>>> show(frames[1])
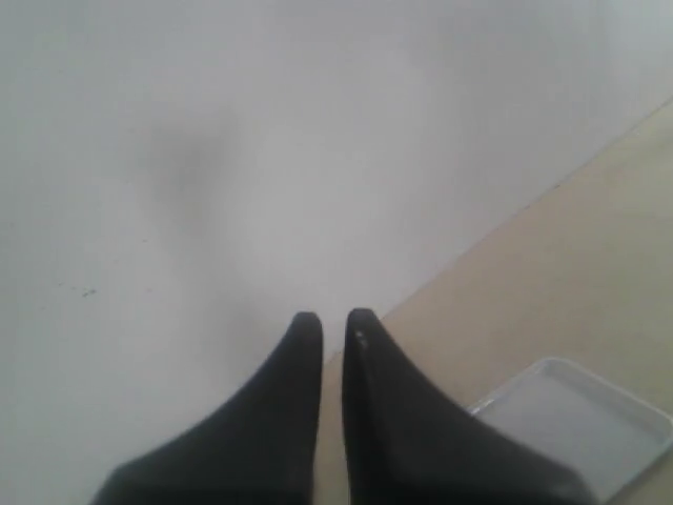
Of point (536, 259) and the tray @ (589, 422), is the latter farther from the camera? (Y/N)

N

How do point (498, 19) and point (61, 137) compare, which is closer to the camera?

Point (61, 137)

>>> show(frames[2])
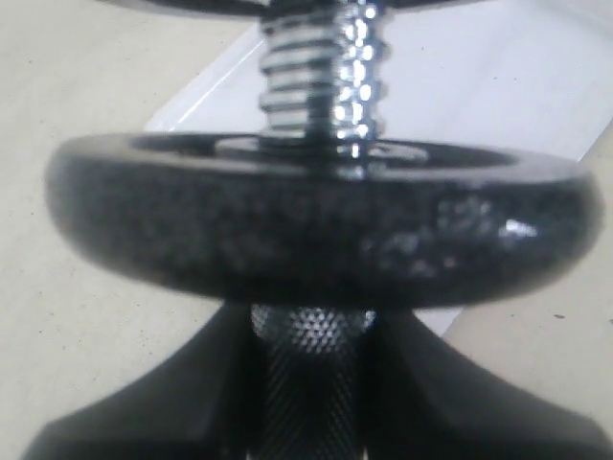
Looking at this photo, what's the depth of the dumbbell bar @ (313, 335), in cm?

9.2 centimeters

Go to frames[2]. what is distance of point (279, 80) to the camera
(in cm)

9.6 centimeters

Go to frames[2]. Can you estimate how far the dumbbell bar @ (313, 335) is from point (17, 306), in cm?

24.1 centimeters

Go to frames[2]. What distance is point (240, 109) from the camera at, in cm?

30.2 centimeters

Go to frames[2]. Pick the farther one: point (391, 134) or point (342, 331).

Point (391, 134)

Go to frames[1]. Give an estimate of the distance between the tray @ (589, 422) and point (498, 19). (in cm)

67.4 centimeters

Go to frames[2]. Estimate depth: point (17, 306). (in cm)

26.7 centimeters

